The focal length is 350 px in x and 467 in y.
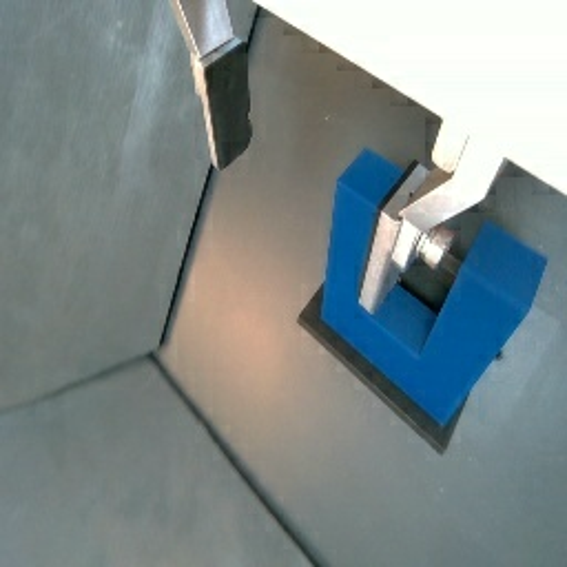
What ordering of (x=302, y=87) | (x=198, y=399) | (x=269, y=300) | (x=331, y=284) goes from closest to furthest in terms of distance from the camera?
(x=331, y=284), (x=302, y=87), (x=269, y=300), (x=198, y=399)

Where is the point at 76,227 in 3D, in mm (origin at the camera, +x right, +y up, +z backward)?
(-197, 41, -336)

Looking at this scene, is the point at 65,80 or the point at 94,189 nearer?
the point at 65,80

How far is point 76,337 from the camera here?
0.37 metres

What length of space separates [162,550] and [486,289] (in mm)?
314

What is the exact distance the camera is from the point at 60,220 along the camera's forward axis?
332mm

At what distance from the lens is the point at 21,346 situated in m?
0.36

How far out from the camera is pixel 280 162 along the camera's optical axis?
0.31 meters

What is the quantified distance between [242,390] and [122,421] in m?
0.14

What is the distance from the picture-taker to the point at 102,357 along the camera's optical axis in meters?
0.38

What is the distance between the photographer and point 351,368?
0.25 m

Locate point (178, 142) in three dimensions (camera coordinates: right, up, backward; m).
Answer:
(-0.094, 0.100, -0.328)

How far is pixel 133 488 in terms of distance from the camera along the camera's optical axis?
339 millimetres

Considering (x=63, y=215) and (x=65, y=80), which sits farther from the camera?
(x=63, y=215)

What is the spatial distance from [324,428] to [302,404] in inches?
0.98

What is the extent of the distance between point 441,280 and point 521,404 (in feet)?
0.26

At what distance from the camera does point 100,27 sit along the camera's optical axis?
291 millimetres

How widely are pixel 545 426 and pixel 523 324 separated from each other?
0.05m

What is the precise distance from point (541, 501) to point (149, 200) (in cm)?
36.2

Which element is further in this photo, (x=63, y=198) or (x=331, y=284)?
(x=63, y=198)

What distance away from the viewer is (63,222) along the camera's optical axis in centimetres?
33.2

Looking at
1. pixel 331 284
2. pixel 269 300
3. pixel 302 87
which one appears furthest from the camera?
pixel 269 300

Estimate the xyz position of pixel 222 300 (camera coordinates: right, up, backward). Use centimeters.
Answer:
(-5.5, -1.3, -35.0)
